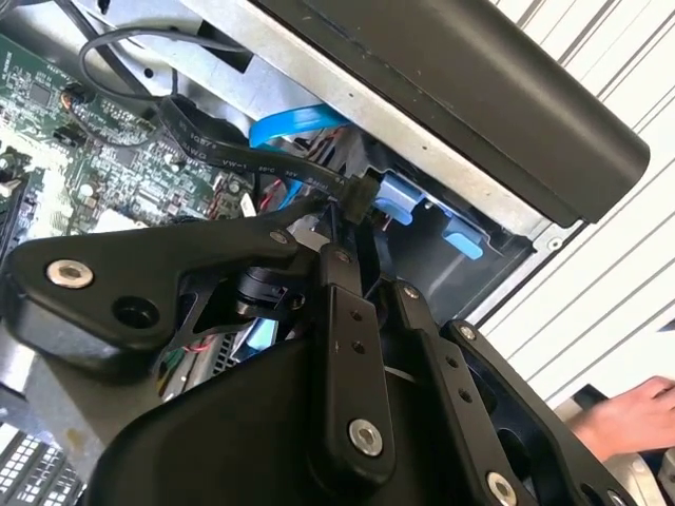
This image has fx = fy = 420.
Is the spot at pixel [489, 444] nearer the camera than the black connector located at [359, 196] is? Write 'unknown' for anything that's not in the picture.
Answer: Yes
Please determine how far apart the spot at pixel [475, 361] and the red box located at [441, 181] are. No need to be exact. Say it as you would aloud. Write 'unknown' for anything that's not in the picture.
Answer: unknown
